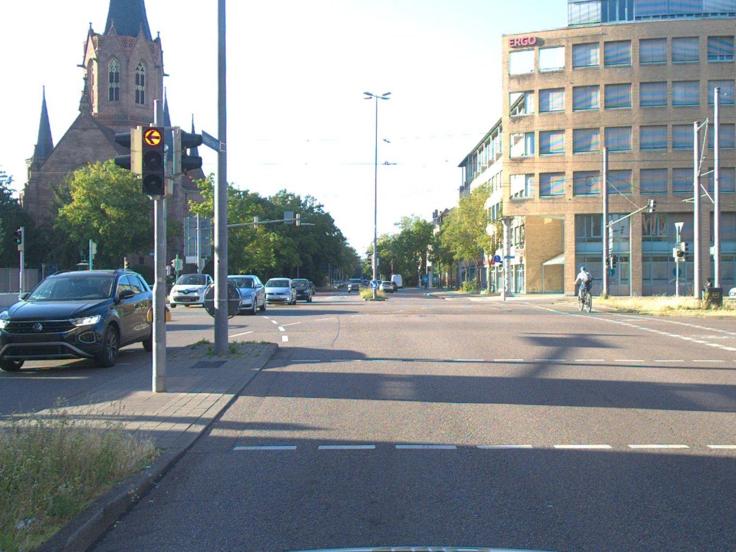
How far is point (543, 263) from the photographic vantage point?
247 ft

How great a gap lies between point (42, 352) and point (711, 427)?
987cm

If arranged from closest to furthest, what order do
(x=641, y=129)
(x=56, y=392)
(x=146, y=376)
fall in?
(x=56, y=392) < (x=146, y=376) < (x=641, y=129)

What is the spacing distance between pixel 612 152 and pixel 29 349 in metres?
58.4

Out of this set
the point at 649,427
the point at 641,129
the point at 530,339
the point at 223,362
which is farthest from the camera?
the point at 641,129

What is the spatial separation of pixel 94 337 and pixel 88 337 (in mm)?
107

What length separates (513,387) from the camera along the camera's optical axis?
974cm

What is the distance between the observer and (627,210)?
62.6 meters

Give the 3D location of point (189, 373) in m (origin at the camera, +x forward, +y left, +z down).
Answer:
(11.25, 2.68, 1.40)

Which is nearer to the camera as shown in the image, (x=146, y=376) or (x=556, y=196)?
(x=146, y=376)

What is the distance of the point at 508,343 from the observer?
50.0 ft

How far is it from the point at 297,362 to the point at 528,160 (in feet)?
184

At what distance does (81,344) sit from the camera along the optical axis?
39.5 ft

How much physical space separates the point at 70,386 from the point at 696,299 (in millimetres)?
25989

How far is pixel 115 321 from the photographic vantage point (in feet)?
41.3

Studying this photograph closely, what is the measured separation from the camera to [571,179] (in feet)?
210

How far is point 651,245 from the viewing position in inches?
2476

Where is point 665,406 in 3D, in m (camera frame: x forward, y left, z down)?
(8.33, -3.37, 1.42)

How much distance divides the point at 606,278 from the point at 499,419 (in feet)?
178

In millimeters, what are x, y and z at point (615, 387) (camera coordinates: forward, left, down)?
(9784, -3293, 1410)

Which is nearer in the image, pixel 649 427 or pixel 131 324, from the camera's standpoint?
pixel 649 427

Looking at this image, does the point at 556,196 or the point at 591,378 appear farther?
the point at 556,196

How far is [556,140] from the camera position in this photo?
6453cm
